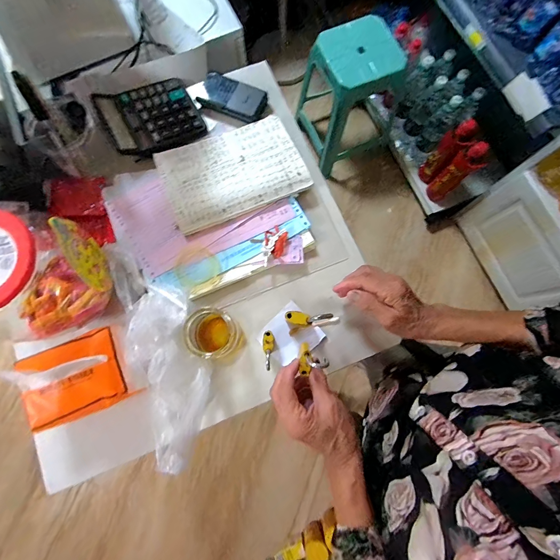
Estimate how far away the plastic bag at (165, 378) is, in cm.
37.2
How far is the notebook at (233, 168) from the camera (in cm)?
44.6
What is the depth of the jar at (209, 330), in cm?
38.4
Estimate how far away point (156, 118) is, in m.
0.449
